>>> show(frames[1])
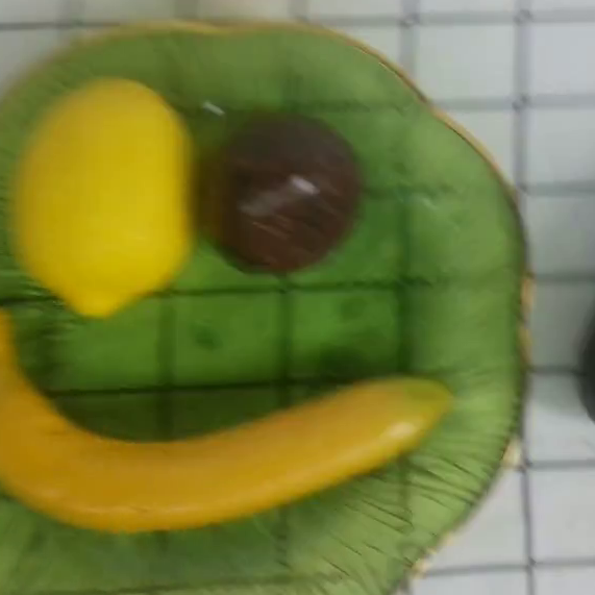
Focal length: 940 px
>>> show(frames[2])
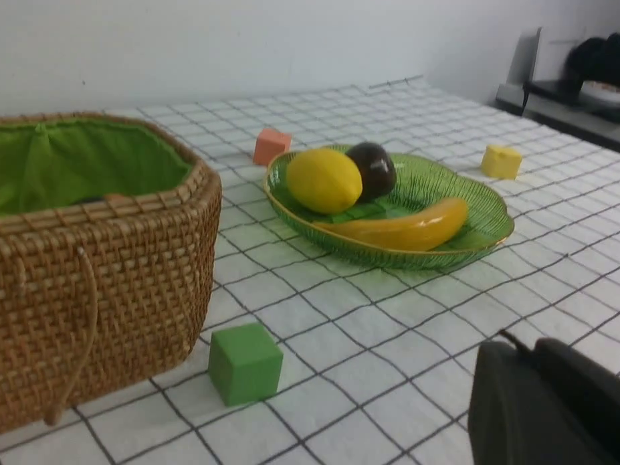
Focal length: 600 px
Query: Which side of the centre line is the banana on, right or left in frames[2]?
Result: right
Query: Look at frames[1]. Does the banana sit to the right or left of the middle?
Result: left
